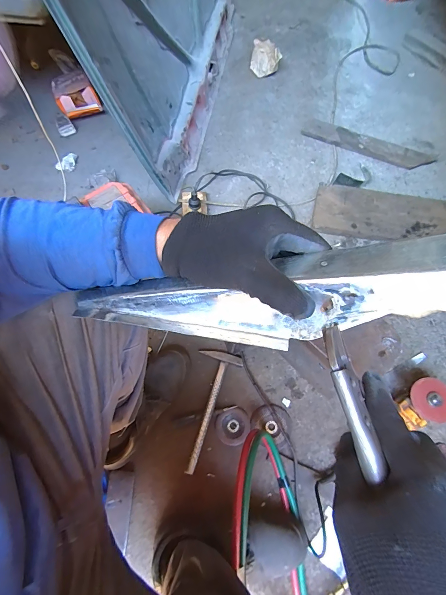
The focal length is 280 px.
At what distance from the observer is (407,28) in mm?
1249

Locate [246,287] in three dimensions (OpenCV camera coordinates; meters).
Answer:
(0.019, -0.008, 0.234)

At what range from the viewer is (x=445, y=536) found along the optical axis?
0.153m

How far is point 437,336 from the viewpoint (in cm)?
73.2

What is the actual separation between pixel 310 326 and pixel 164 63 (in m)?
1.006

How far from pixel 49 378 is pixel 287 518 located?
56.9 centimetres

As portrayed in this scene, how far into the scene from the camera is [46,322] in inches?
13.46

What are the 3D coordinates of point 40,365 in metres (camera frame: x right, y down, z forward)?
(-0.223, 0.083, 0.338)

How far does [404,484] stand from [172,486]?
0.621 m

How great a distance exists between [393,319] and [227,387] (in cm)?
48.7

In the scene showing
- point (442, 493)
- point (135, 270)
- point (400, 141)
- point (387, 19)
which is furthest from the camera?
point (387, 19)

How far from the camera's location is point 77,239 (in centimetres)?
26.6

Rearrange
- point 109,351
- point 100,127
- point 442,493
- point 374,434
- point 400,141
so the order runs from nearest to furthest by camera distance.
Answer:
point 442,493
point 374,434
point 109,351
point 400,141
point 100,127

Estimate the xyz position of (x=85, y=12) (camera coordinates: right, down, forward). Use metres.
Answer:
(-0.288, -0.597, 0.581)

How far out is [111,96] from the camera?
63.8cm

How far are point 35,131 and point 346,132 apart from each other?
48.36 inches

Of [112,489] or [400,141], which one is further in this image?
[400,141]

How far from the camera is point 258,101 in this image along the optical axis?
113.7cm

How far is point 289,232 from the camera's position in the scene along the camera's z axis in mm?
252

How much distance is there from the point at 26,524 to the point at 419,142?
1.369 metres

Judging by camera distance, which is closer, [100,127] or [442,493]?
[442,493]

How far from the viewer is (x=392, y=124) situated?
1.029m

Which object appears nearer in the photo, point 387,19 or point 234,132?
point 234,132
